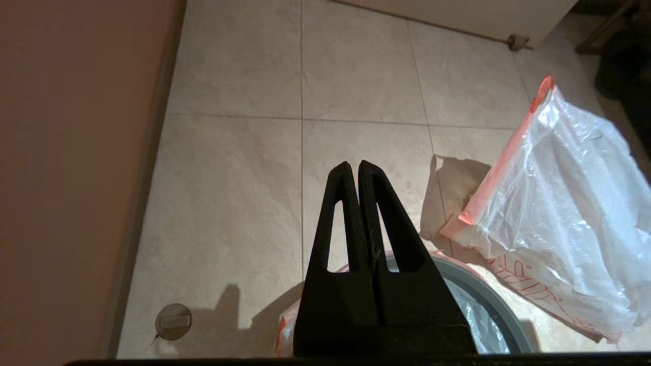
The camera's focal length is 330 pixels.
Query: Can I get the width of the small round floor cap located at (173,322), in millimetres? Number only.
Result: 63
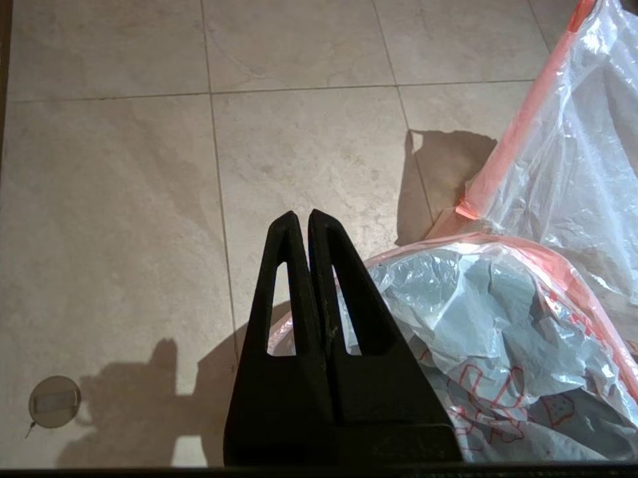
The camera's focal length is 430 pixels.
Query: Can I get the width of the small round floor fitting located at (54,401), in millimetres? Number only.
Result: 62
